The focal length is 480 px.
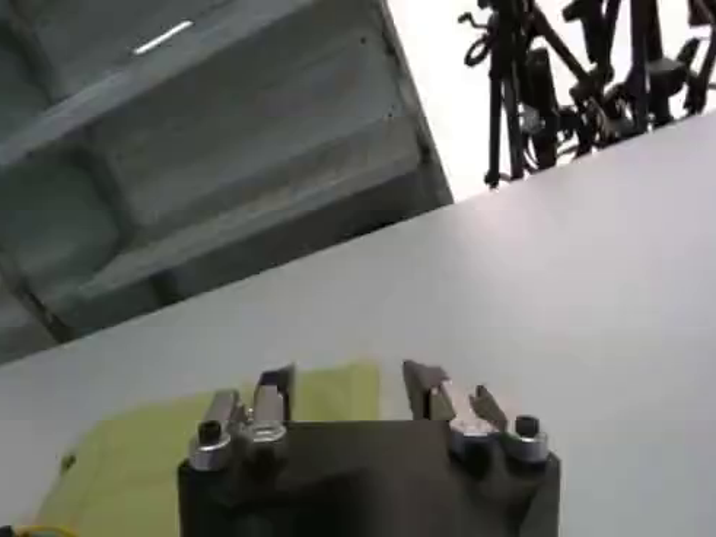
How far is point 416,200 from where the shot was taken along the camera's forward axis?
4.483 ft

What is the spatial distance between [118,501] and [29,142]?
39.56 inches

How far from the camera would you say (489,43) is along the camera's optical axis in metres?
1.067

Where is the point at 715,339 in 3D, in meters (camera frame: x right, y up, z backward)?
(0.185, -0.037, -0.253)

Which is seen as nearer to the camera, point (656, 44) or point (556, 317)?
point (556, 317)

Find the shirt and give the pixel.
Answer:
(140, 454)

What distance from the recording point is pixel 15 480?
1.330ft

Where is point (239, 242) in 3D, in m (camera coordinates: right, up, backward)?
(-0.360, 0.077, -1.456)

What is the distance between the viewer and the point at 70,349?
0.634 metres

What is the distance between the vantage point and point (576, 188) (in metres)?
0.447

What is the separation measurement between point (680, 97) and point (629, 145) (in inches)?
31.85

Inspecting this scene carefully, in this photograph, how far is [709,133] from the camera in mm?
435

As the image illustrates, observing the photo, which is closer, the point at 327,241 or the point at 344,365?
the point at 344,365

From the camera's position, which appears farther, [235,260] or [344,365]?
[235,260]

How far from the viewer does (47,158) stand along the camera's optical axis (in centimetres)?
122.8

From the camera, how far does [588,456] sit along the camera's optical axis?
225 mm

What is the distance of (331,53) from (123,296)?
0.865m

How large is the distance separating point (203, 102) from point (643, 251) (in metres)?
1.229
